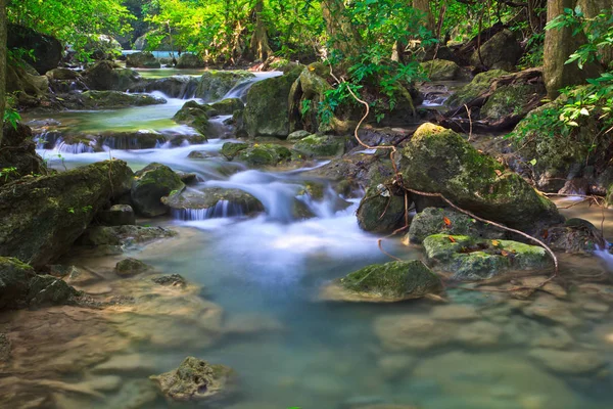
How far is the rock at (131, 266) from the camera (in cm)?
509.4
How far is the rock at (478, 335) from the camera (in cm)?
387.8
